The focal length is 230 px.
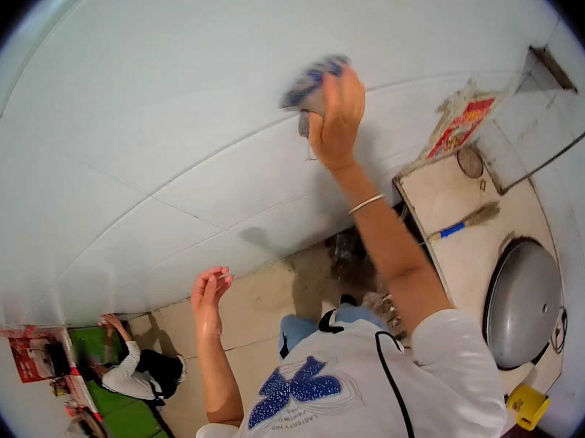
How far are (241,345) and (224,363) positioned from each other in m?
1.327

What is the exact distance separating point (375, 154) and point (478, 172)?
59.8 cm

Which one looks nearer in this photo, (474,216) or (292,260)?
(474,216)

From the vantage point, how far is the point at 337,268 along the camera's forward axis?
1410mm

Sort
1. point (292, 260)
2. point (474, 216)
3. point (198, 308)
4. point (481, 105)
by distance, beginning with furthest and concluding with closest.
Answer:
point (292, 260) → point (474, 216) → point (481, 105) → point (198, 308)

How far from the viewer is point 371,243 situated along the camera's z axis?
0.335 m

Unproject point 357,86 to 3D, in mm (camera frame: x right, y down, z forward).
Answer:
(86, -181, 258)

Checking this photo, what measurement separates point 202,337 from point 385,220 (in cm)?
35.7

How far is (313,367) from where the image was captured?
29.0cm

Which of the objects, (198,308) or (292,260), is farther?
(292,260)

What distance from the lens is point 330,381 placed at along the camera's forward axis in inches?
9.05

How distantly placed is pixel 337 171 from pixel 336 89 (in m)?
0.133

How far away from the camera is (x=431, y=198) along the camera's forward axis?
72.8 centimetres

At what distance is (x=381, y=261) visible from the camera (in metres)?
0.326

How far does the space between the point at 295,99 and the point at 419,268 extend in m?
0.294

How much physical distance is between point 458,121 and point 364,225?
49.4cm

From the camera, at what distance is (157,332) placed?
153.8cm

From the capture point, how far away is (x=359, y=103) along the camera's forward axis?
283 mm

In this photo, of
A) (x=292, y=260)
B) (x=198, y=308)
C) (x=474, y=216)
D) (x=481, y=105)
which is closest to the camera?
(x=198, y=308)

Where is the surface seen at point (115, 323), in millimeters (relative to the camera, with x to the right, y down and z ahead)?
(-1243, 704, 1080)

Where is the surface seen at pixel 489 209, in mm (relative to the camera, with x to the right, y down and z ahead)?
(808, -57, 662)

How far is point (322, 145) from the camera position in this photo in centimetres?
31.1
